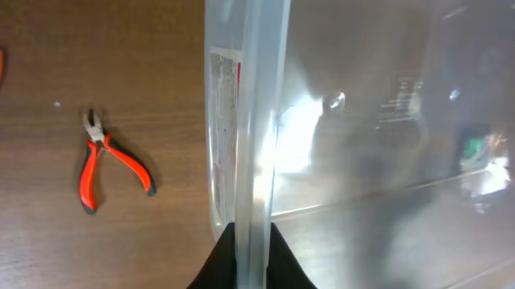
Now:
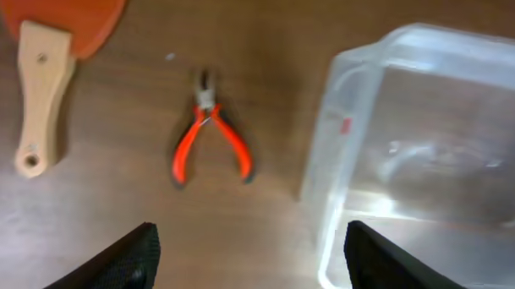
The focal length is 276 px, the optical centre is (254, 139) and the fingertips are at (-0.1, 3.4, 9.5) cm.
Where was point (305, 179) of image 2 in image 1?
[209, 178]
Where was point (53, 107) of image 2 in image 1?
out of view
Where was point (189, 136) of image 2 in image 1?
[89, 166]
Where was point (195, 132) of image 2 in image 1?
[93, 161]
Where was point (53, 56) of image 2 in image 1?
out of view
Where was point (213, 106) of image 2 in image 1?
[103, 136]
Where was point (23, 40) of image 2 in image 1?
out of view
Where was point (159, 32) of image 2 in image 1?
[41, 86]
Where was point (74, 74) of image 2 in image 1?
out of view
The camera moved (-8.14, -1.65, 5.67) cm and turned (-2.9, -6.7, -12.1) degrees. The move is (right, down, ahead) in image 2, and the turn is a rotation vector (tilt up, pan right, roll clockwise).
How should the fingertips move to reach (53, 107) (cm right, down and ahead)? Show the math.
In image 1: out of view, so can't triangulate
Estimated depth: about 22.8 cm
Right of the camera: about -16.9 cm
Down from the camera: about -2.7 cm
Offset = (right, down, depth) - fingertips = (-16.9, -2.7, 22.8) - (-0.1, 3.4, 9.5) = (-16.8, -6.1, 13.3) cm
Between the fingers? no
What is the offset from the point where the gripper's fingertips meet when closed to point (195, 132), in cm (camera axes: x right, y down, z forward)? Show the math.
In image 1: (93, 161)
Lens distortion: small
Corrected for the turn = (93, 161) rotated by (2.9, 6.7, 12.1) degrees = (134, 117)
Parallax in x = 134 - 195 = -61 px
Pixels from centre = 134 - 254 = -120 px
Depth = (focal length * move right - pixels from centre * move ahead) / parallax = (276 * (-8.14) - (-120) * 5.67) / (-61) = (-2246.64 - (-680.4)) / (-61) = -1566.24 / (-61) = 25.7 cm
Right of the camera = (x - centre x) * depth / focal length = (195 - 254) * 25.7 / 276 = -5.5 cm
Down from the camera = (y - centre y) * depth / focal length = (132 - 139) * 25.7 / 276 = -0.7 cm
Offset = (right, down, depth) - fingertips = (-5.5, -0.7, 25.7) - (-0.1, 3.4, 9.5) = (-5.4, -4.1, 16.2) cm
Between the fingers? no
